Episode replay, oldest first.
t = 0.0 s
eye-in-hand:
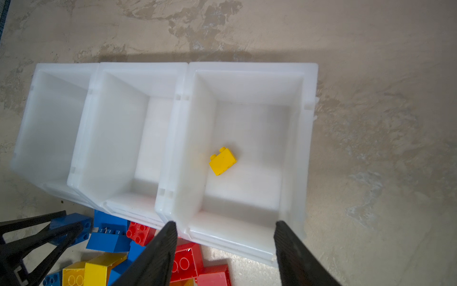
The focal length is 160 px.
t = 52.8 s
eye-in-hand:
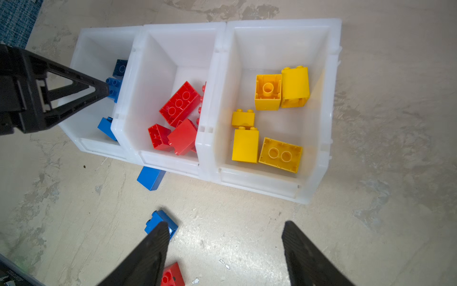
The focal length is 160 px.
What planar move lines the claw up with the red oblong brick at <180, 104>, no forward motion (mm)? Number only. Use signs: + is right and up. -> -71, +20
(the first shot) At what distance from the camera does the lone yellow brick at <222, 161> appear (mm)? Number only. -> 205
